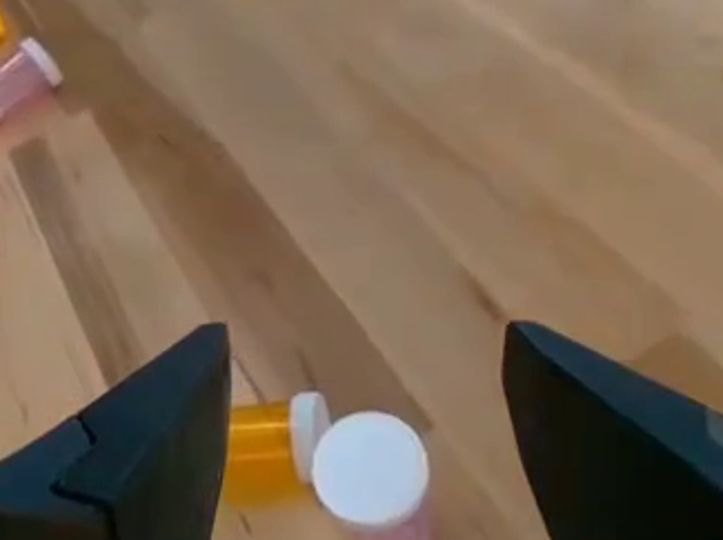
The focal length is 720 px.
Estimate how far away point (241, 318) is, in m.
0.27
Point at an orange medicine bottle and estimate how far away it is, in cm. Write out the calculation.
Location: (274, 434)
Edge pixels: (272, 502), (281, 402)
Size in pixels = √((281 − 272)² + (502 − 402)²) = 100 px
Actual size ≈ 3.2 cm
Distance = focal length × actual size ÷ size in pixels = 720 × 3.2 ÷ 100 = 23.0 cm
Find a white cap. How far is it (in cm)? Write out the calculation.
Location: (372, 461)
Edge pixels: (371, 412), (371, 530)
Size in pixels = 530 − 412 = 118 px
Actual size ≈ 2.6 cm
Distance = focal length × actual size ÷ size in pixels = 720 × 2.6 ÷ 118 = 15.9 cm
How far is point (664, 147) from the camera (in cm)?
27.5
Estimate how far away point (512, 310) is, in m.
0.25
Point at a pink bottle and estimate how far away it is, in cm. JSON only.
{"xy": [25, 74], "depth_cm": 36.4}
